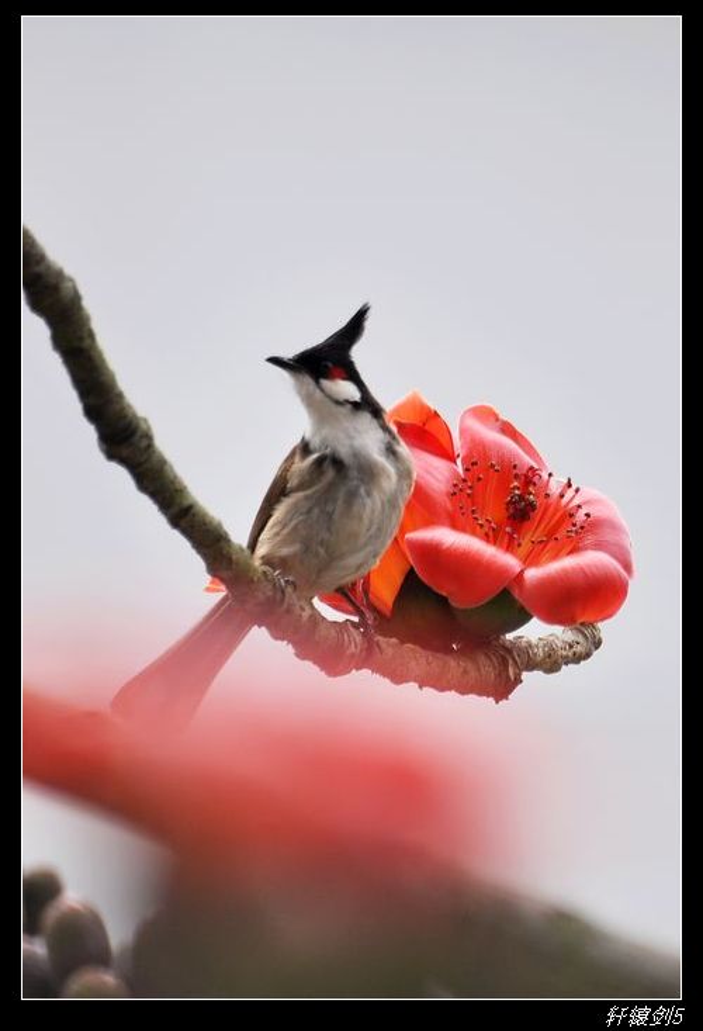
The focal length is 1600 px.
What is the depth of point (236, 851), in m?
0.32
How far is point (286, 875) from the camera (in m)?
0.32
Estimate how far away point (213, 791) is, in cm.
31.8
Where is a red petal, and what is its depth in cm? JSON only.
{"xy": [572, 588], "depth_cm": 52.5}
